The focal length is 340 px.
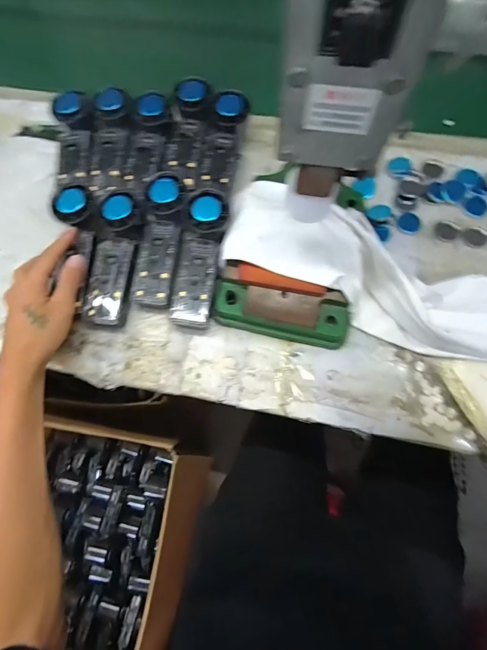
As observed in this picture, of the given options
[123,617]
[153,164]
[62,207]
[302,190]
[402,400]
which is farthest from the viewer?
[123,617]

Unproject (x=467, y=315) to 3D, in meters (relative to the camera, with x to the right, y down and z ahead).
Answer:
(0.235, -0.010, 0.353)

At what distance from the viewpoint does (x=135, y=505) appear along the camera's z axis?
0.838m

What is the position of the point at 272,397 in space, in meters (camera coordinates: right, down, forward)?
(0.032, 0.080, 0.369)

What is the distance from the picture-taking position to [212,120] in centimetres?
45.8

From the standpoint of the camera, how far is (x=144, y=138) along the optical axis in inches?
18.23

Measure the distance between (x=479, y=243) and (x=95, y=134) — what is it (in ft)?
1.728

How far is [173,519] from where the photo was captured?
59.4 centimetres

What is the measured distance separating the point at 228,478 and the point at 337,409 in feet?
0.679

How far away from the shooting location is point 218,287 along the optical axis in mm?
390

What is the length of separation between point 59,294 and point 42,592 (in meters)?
0.271

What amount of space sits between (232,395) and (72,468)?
2.385 feet

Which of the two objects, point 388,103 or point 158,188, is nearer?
point 388,103

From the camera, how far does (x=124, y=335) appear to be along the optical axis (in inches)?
15.75

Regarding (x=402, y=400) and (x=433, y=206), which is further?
(x=433, y=206)

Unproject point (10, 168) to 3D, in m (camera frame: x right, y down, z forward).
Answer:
(-0.345, -0.231, 0.498)

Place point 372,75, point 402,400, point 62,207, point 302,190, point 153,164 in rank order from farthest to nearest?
point 153,164, point 62,207, point 402,400, point 302,190, point 372,75

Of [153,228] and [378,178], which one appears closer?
[153,228]

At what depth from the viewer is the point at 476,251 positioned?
1.367ft

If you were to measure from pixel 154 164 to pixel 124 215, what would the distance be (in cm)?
10.2

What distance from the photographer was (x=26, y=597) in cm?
27.6

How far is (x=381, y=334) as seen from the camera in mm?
382

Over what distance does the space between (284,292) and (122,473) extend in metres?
0.732
